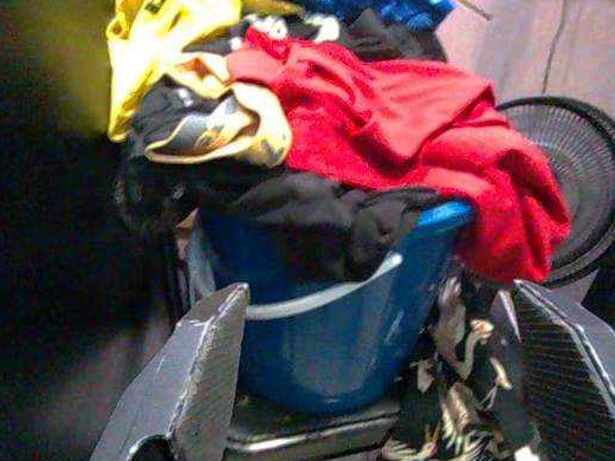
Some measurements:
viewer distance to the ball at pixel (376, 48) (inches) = can't see any ball
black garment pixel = (315, 209)
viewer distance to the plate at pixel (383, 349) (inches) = not in the image
